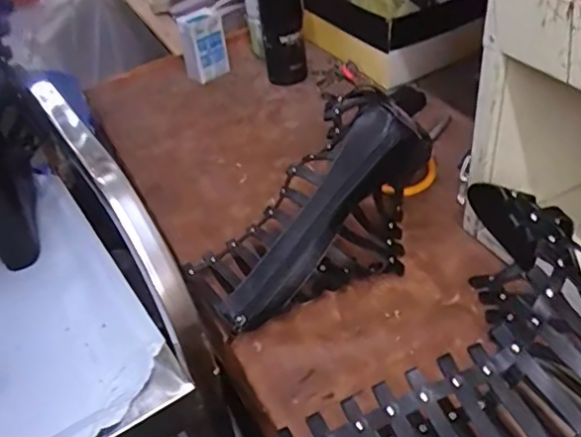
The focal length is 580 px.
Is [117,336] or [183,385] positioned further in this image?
[117,336]

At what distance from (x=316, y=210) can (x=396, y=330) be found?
0.141 metres

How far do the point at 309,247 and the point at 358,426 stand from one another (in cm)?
19.1

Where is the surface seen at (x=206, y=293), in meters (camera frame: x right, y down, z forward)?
(-0.094, 0.084, 0.655)

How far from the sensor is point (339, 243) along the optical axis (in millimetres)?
653

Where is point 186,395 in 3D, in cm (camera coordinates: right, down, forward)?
(-8.9, 15.2, 49.9)

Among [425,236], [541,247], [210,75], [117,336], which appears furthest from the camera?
[210,75]

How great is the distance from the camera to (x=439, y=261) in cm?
62.9

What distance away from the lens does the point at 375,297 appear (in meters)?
0.600

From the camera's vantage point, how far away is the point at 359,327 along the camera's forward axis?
0.575m

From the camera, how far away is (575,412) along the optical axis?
427 millimetres

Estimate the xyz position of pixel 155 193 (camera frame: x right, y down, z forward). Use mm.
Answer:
(-181, -34, 780)

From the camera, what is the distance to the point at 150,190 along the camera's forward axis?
0.781 metres

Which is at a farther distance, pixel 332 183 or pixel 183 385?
pixel 332 183

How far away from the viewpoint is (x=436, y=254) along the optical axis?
25.14 inches

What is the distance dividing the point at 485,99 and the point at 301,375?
0.306m

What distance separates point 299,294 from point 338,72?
480mm

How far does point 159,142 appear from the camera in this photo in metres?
0.915

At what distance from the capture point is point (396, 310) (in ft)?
1.917

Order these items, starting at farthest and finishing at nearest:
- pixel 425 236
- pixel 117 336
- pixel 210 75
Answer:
1. pixel 210 75
2. pixel 425 236
3. pixel 117 336

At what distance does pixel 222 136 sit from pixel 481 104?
46.4cm

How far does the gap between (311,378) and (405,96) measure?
490 millimetres

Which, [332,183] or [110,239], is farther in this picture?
[110,239]
